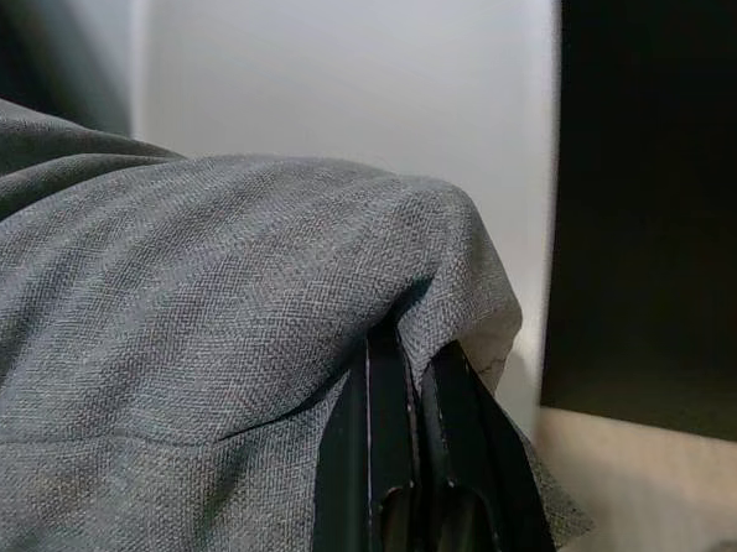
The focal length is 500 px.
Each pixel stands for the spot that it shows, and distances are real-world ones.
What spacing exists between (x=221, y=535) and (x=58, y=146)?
0.460 ft

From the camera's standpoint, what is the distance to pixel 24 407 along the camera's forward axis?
0.106 metres

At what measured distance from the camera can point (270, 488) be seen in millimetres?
96

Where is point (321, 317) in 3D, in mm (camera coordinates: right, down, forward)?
(-9, 8, 94)

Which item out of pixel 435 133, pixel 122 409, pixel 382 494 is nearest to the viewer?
pixel 382 494

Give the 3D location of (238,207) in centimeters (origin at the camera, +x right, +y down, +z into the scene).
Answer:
(-3.2, -1.7, 12.4)

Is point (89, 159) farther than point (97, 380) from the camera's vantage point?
Yes

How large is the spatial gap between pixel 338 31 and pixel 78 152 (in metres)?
0.227

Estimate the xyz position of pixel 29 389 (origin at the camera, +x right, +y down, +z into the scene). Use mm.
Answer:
(-73, 24, 107)

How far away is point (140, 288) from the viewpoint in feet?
0.356

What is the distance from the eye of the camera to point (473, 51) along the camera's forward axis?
1.030 feet

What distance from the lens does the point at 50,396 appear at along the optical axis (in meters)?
0.104

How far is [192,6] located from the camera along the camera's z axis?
352 mm

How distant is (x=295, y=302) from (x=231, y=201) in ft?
0.143

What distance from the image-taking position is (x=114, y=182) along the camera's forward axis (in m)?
0.139

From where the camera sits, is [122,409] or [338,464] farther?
[122,409]

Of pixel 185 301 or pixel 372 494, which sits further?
pixel 185 301

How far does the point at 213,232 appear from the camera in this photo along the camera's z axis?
4.62 inches

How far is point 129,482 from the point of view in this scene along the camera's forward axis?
0.096 m

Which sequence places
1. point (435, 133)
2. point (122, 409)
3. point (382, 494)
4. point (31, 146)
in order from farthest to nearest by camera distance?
point (435, 133) → point (31, 146) → point (122, 409) → point (382, 494)

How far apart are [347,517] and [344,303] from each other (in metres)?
0.038

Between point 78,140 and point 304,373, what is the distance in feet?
0.440

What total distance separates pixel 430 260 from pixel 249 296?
0.036 meters
